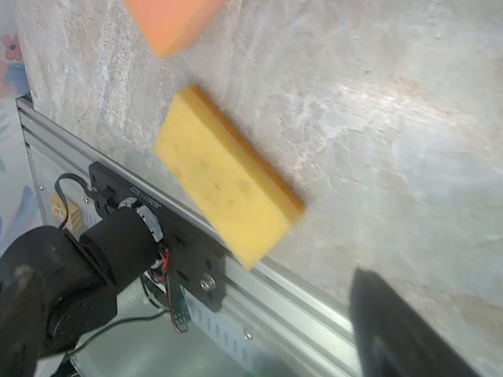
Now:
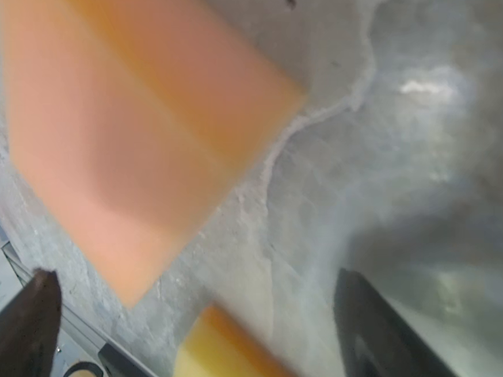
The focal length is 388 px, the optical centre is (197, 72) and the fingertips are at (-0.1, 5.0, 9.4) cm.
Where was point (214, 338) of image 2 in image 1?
[195, 97]
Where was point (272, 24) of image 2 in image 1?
out of view
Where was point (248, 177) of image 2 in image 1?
out of view
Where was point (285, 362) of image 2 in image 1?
[226, 113]
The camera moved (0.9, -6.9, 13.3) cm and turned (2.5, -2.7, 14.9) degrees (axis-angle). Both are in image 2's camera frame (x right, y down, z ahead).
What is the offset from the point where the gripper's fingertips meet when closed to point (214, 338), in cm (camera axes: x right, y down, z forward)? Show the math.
Match in image 1: (195, 97)
Lens distortion: small
Corrected for the turn = (195, 97) rotated by (-2.5, 2.7, -14.9) degrees = (222, 111)
Shift in y = 111 - 338 = -227 px
Pixels from centre = 111 - 72 = 39 px
Depth = (focal length * move down - pixels from centre * move ahead) / shift = (388 * (-6.9) - 39 * 13.3) / (-227) = (-2677.2 - 518.7) / (-227) = -3195.9 / (-227) = 14.1 cm
Right of the camera ≈ 0.6 cm
Down from the camera ≈ 9.1 cm
From the fingertips = (right, down, depth) - fingertips = (0.6, 9.1, 14.1) - (-0.1, 5.0, 9.4) = (0.7, 4.1, 4.7) cm
Between the fingers? no
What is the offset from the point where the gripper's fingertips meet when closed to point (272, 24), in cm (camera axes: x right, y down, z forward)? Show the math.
Match in image 1: out of view, so can't triangulate
Estimated depth ≈ 8.4 cm
Right of the camera = (x - centre x) * depth / focal length = (272 - 197) * 8.4 / 388 = 1.6 cm
Down from the camera = (y - centre y) * depth / focal length = (24 - 72) * 8.4 / 388 = -1.0 cm
From the fingertips = (right, down, depth) - fingertips = (1.6, -1.0, 8.4) - (-0.1, 5.0, 9.4) = (1.7, -6.0, -1.0) cm
Between the fingers? no
